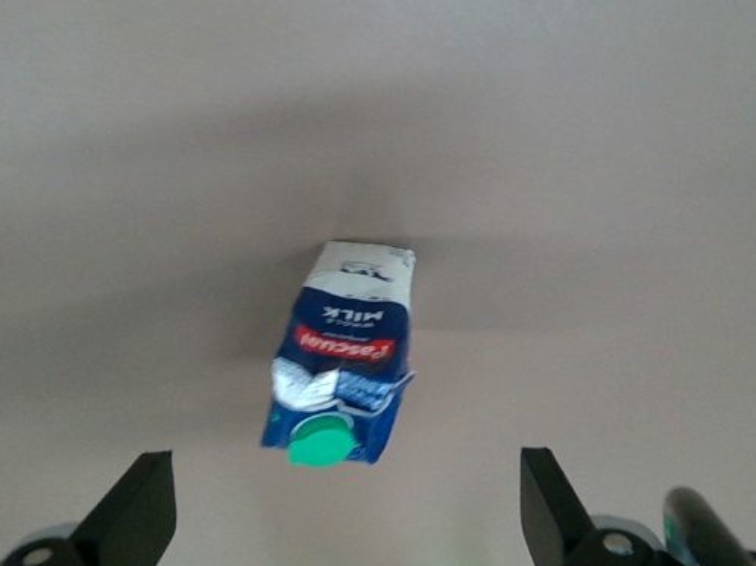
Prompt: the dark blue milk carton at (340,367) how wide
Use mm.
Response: Roughly 68 mm.

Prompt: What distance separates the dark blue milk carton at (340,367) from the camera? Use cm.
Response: It's 30.4 cm away.

